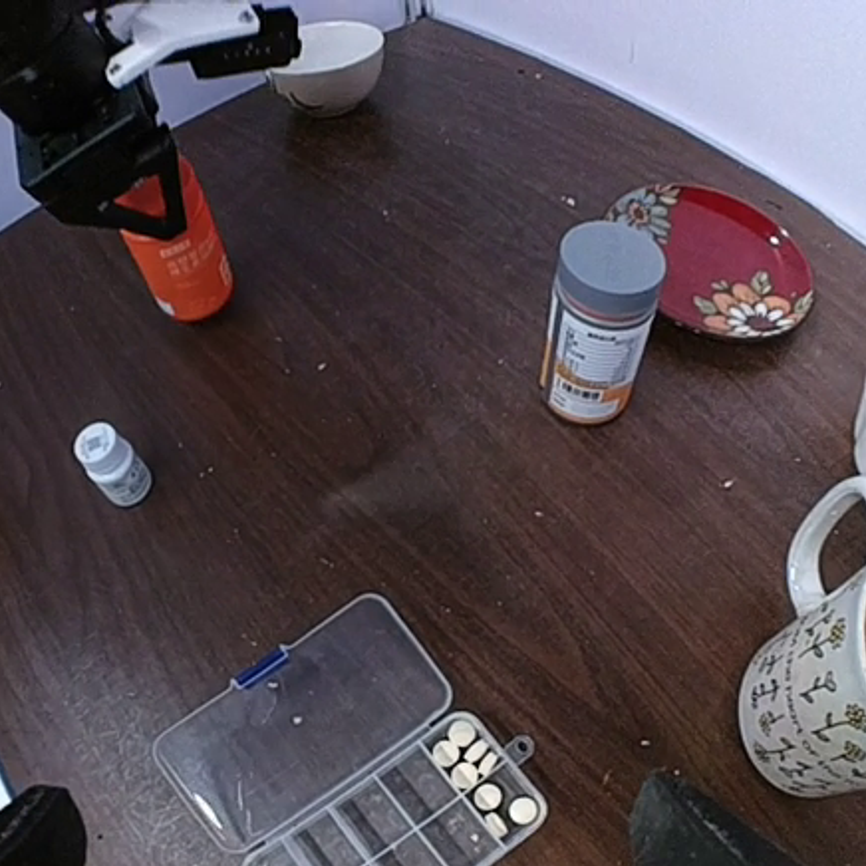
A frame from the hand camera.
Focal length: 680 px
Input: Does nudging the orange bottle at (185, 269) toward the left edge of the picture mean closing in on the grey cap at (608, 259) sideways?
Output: no
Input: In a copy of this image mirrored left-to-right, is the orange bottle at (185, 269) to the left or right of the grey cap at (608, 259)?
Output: right
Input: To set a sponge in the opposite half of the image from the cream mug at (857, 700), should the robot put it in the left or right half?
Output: left
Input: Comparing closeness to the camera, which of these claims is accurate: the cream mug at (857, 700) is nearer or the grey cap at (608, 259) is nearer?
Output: the cream mug is nearer
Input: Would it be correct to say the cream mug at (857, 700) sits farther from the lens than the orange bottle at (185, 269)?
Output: no
